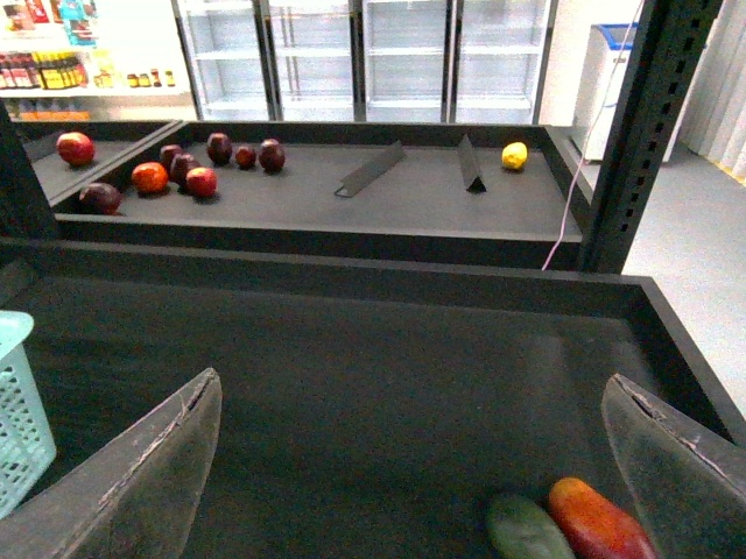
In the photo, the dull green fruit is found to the right of the gripper.
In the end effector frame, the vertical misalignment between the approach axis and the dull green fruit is 0.356 meters down.
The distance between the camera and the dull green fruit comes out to 0.443 meters.
